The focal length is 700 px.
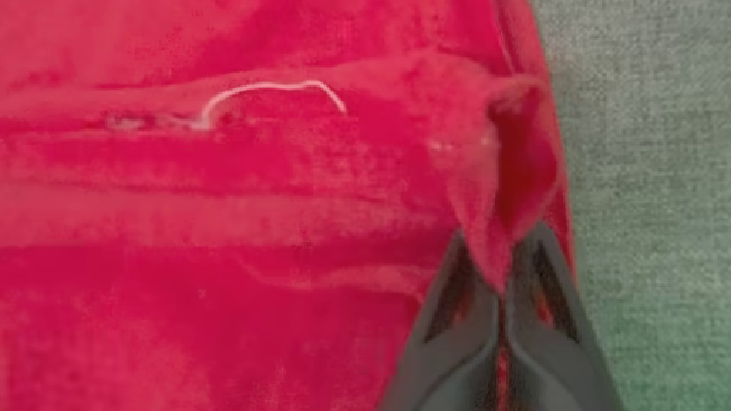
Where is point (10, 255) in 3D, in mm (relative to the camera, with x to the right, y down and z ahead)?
(-60, 8, 133)

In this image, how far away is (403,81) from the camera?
108 mm

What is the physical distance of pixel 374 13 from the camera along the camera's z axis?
11.8 centimetres

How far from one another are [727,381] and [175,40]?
0.106 metres

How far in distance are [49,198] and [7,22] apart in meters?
0.042

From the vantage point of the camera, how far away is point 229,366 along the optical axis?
114mm

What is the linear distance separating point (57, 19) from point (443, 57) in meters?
0.079

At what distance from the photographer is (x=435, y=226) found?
10.4 centimetres

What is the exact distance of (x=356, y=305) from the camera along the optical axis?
0.359ft

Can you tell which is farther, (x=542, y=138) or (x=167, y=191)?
(x=167, y=191)

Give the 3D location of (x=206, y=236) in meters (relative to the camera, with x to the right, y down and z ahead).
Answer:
(-0.025, 0.005, 0.118)

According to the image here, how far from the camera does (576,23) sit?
111 millimetres

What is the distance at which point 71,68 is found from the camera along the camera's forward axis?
0.137 metres

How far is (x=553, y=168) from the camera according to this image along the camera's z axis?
0.099 meters

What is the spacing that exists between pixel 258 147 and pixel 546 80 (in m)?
0.048

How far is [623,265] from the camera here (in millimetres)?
100

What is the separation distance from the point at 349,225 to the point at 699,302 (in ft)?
0.172

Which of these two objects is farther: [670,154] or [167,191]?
[167,191]

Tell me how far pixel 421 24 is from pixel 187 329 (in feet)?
0.198

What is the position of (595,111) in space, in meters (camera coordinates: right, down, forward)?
(0.036, -0.015, 0.107)
